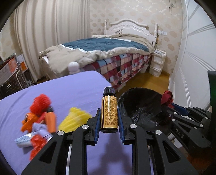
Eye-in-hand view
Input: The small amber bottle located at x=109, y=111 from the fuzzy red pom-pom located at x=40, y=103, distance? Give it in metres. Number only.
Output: 0.196
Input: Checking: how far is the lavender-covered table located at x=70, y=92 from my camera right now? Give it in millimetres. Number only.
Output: 258
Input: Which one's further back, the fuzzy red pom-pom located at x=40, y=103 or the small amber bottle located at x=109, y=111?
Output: fuzzy red pom-pom
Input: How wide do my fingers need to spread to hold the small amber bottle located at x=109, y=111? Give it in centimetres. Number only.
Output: 2.2
